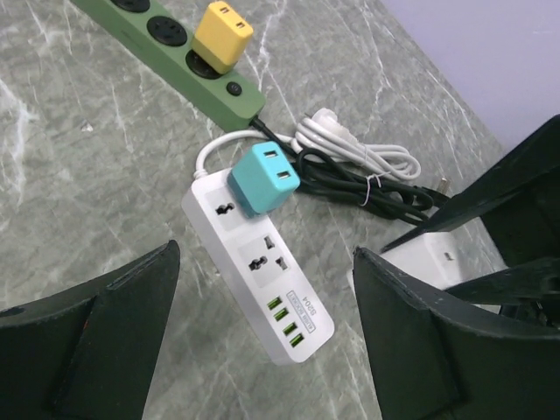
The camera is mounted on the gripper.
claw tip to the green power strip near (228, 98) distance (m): 0.214
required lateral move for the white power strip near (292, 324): right
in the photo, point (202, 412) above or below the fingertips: below
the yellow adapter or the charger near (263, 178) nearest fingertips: charger
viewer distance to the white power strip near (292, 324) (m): 0.254
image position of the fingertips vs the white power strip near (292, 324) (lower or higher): higher
